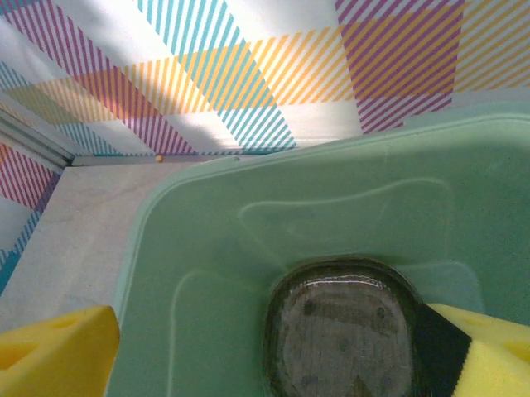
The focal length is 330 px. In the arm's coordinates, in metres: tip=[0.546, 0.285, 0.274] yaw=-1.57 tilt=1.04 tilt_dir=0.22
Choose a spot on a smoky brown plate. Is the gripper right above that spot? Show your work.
Smoky brown plate: pixel (344, 331)
Where the gripper would land: (361, 369)
Error right in the image ≈ -0.011 m
Error up in the image ≈ 0.032 m
Image right, in the arm's axes = (cos(yaw), sin(yaw)) = (cos(-1.57), sin(-1.57)) = (0.001, -1.000)
Image up, in the arm's axes = (-sin(yaw), cos(yaw)) = (1.000, 0.001)
Move = error right × image right + error up × image up = -0.011 × (0.001, -1.000) + 0.032 × (1.000, 0.001) = (0.032, 0.011) m
New position = tip + move = (0.546, 0.285) + (0.032, 0.011) = (0.578, 0.296) m
Distance to move = √(0.032² + 0.011²) = 0.034 m
Lined up (within 0.02 m)? 0.034 ≥ 0.02, so no
